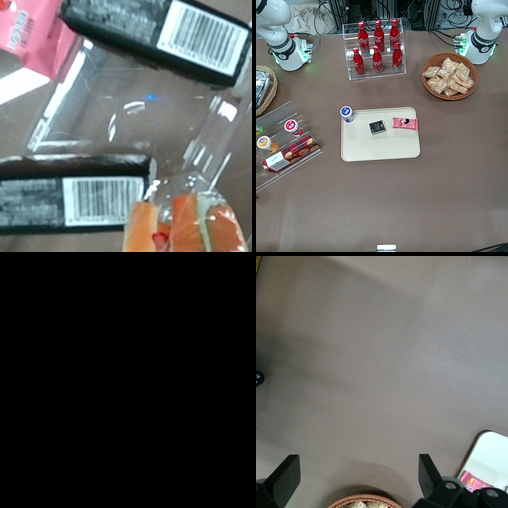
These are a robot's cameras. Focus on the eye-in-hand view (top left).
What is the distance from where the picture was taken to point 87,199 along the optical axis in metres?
0.203

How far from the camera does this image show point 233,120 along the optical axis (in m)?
0.327

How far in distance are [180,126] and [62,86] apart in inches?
3.24

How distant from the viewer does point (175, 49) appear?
0.642 feet

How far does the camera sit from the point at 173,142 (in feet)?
1.118

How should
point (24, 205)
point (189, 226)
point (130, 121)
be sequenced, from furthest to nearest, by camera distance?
point (130, 121)
point (24, 205)
point (189, 226)

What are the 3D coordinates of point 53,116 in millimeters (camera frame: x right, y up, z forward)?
(-47, 6, 348)

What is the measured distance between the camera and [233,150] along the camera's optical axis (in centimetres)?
33.7

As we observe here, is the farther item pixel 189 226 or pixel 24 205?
pixel 24 205

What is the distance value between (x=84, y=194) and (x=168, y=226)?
0.046 m

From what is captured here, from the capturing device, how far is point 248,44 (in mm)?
194

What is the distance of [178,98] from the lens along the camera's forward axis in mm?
338

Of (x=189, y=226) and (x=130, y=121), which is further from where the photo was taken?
(x=130, y=121)

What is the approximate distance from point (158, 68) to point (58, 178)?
2.47 inches

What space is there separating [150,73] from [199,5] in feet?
0.471

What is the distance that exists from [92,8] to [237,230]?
0.330 ft

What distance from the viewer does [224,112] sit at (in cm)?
33.0

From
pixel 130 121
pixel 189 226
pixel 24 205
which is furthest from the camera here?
pixel 130 121

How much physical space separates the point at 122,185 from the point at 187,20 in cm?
7.1

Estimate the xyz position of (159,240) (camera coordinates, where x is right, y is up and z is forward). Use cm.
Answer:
(1.1, -3.8, 16.1)

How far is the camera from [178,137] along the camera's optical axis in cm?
34.0

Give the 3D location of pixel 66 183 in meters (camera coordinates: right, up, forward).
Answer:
(-0.023, -0.023, 0.203)
